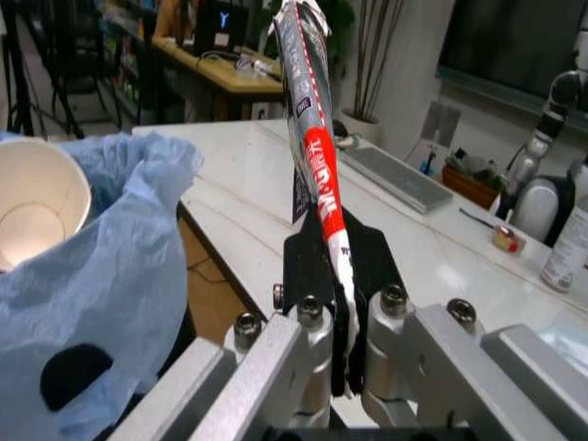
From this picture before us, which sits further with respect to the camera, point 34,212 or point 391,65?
point 391,65

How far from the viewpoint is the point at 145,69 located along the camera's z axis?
2272 millimetres

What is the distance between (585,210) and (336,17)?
255.3cm

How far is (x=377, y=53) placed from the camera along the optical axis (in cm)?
282.1

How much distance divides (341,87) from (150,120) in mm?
1865

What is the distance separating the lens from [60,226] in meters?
0.281

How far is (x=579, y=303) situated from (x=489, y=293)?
8.88 inches

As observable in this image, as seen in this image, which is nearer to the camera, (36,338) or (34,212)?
(36,338)

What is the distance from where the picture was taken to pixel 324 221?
0.365 ft

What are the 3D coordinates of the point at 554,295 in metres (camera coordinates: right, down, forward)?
(0.553, 0.120, 0.651)

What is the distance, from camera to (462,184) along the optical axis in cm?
214.9

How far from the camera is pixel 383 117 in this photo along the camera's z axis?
2967 mm

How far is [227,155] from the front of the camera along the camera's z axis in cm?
84.3

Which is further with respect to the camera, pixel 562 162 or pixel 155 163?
pixel 562 162

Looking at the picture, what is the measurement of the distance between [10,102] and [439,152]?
7.489 feet

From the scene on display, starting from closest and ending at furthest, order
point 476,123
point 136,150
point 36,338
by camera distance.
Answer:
point 36,338, point 136,150, point 476,123

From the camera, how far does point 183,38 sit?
2.162 metres

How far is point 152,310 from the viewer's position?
0.240 metres

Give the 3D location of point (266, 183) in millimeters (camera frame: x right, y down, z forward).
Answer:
(-68, -69, 764)

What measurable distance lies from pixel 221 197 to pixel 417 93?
2482 mm

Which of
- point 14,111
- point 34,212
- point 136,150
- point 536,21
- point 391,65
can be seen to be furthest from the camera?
point 391,65

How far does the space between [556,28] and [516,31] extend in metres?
0.203

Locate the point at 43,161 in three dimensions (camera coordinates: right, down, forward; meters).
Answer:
(-0.221, -0.039, 0.270)
